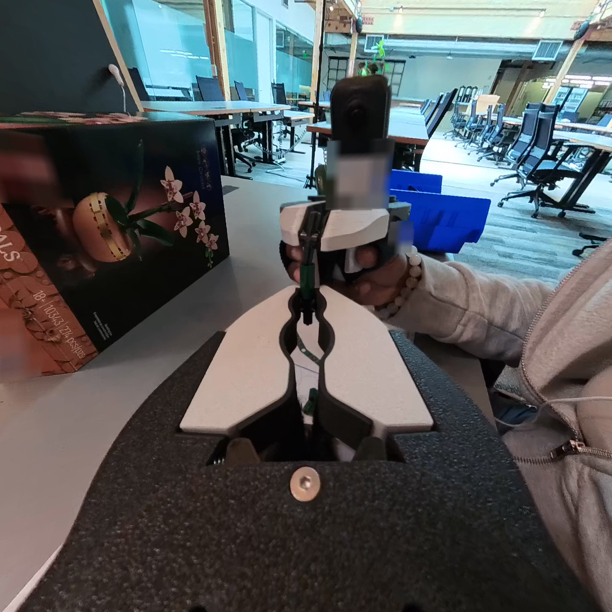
Question: How much more distant from the viewpoint is pixel (196,226) than the dark orchid-printed box at (109,225)? No need to be exact.
Answer: about 10 centimeters

Question: Q: distance between the grey table at (59,414) and the dark orchid-printed box at (109,225)? No need to be exact.
Answer: about 17 centimeters

Question: Looking at this photo, what's the depth of the grey table at (59,414)? No need to be exact.
Answer: about 21 centimeters

Question: Figure out the depth difference between pixel (439,2) and the closer pixel (524,458)
No need to be exact.
Answer: about 468 centimeters

Question: Who is nearer to the camera, pixel (550,367) or pixel (578,108)?
Answer: pixel (550,367)

Question: Do you think pixel (156,432) or pixel (281,255) is closer to the camera?
Answer: pixel (156,432)

